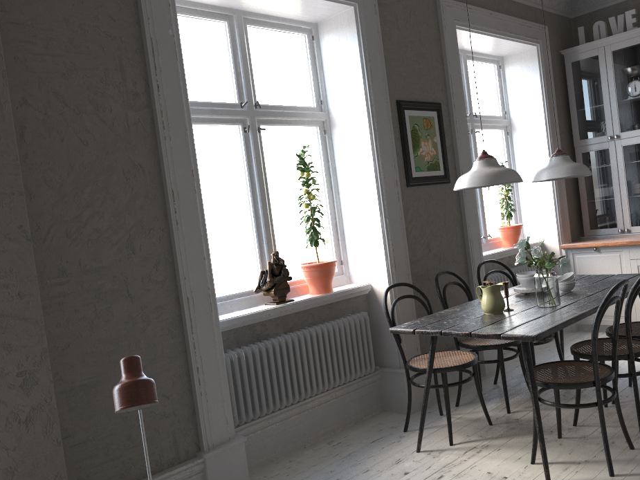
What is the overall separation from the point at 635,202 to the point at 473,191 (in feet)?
6.43

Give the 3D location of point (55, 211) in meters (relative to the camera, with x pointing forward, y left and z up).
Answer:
(2.72, 1.15, 0.12)

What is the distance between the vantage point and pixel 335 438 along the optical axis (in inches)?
153

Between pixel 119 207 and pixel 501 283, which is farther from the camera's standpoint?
pixel 501 283

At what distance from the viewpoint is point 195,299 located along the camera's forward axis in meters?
3.11

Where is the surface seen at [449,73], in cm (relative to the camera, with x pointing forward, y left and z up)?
(471, -100, 129)

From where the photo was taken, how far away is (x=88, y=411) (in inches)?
109

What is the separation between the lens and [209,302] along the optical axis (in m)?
3.16

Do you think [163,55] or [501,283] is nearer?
[163,55]

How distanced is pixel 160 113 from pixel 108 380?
129cm

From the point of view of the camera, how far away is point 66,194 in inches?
109

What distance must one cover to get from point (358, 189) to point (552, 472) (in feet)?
7.06

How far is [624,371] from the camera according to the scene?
14.4 feet

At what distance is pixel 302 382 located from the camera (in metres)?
3.72

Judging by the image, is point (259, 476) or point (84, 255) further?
point (259, 476)

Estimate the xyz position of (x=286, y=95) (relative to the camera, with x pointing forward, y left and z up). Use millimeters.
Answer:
(8826, 483, 2067)

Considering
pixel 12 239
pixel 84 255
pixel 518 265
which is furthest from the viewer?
pixel 518 265

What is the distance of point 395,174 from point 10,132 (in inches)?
97.3

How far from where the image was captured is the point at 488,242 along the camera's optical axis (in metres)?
5.65

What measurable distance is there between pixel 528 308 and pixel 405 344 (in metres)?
0.98

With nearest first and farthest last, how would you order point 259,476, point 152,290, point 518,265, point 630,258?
point 152,290 → point 259,476 → point 630,258 → point 518,265

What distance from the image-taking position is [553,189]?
5.81 m

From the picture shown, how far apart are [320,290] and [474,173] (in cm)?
131
